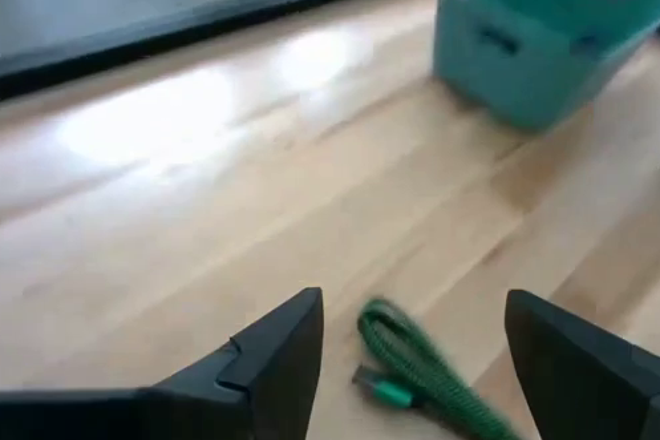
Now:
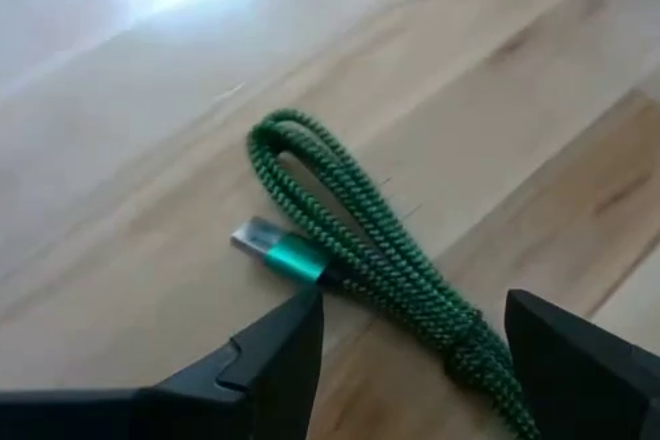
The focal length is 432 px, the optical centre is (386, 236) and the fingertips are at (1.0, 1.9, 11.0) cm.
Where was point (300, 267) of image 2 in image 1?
[398, 397]
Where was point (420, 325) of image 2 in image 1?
[471, 428]
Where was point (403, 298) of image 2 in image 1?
[459, 412]
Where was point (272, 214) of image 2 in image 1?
[372, 361]
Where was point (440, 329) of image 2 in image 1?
[484, 430]
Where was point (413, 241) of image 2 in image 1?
[458, 373]
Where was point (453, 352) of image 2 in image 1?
out of view
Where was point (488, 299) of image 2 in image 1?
[510, 409]
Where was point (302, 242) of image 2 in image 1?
[396, 379]
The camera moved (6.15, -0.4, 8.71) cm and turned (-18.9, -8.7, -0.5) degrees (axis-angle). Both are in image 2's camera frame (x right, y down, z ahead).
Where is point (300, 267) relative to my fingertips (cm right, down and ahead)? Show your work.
Same point in image 1: (398, 397)
Lens distortion: small
With the camera's turn undone = (398, 397) rotated by (18.9, 8.7, 0.5) degrees = (461, 249)
Shift in x = 461 − 300 = 161 px
Pixels from centre = 461 − 386 = 75 px
Depth = (focal length × move right − pixels from centre × move ahead) ÷ shift = (432 × 6.15 − 75 × 8.71) ÷ 161 = (2656.8 − 653.25) ÷ 161 = 2003.55 ÷ 161 = 12.4 cm
Right of the camera = (x − centre x) × depth ÷ focal length = (300 − 386) × 12.4 ÷ 432 = -2.5 cm
Down from the camera = (y − centre y) × depth ÷ focal length = (267 − 236) × 12.4 ÷ 432 = 0.9 cm
From the fingertips = (right, down, depth) − fingertips = (-2.5, 0.9, 12.4) − (1.0, 1.9, 11.0) = (-3.5, -1.0, 1.4) cm
Between the fingers? no
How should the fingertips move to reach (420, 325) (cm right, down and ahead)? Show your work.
Same point in image 1: (471, 428)
Lens distortion: small
With the camera's turn undone = (471, 428) rotated by (18.9, 8.7, 0.5) degrees = (531, 279)
Shift in x = 531 − 420 = 111 px
Pixels from centre = 531 − 386 = 145 px
Depth = (focal length × move right − pixels from centre × move ahead) ÷ shift = (432 × 6.15 − 145 × 8.71) ÷ 111 = (2656.8 − 1262.95) ÷ 111 = 1393.85 ÷ 111 = 12.6 cm
Right of the camera = (x − centre x) × depth ÷ focal length = (420 − 386) × 12.6 ÷ 432 = 1.0 cm
Down from the camera = (y − centre y) × depth ÷ focal length = (325 − 236) × 12.6 ÷ 432 = 2.6 cm
From the fingertips = (right, down, depth) − fingertips = (1.0, 2.6, 12.6) − (1.0, 1.9, 11.0) = (0.0, 0.7, 1.6) cm
Between the fingers? maybe
